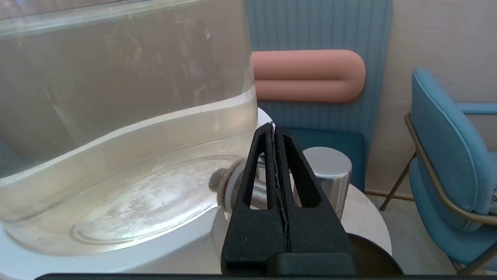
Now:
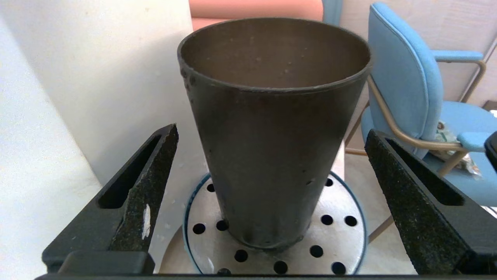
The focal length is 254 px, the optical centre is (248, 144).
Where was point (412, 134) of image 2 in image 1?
[463, 206]
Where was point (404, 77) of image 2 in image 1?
[450, 152]
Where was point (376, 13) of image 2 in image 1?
[418, 83]
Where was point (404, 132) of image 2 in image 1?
[454, 202]
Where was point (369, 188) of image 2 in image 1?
[421, 239]
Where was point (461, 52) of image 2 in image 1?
out of view
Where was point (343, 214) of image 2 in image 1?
out of view
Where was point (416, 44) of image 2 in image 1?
[460, 126]
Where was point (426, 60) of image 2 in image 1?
[471, 142]
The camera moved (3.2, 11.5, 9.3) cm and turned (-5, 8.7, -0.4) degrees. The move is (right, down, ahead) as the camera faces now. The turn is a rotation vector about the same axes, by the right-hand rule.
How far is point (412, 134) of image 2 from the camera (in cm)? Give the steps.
Match in image 1: (463, 206)
Lens distortion: small
With the camera's turn undone = (463, 206) rotated by (5, -8.7, 0.4) degrees = (401, 179)
Parallax in y = 179 − 134 = 45 px
Pixels from centre = 179 − 144 = 35 px
Depth = (focal length × move down − pixels from centre × move ahead) / parallax = (254 × 11.5 − 35 × 9.3) / 45 = (2921 − 325.5) / 45 = 2595.5 / 45 = 57.7 cm
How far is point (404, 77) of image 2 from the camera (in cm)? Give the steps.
Match in image 1: (450, 152)
Lens distortion: small
With the camera's turn undone = (450, 152) rotated by (5, -8.7, 0.4) degrees = (394, 131)
Parallax in y = 131 − 77 = 54 px
Pixels from centre = 131 − 144 = -13 px
Depth = (focal length × move down − pixels from centre × move ahead) / parallax = (254 × 11.5 − (-13) × 9.3) / 54 = (2921 − (-120.9)) / 54 = 3041.9 / 54 = 56.3 cm
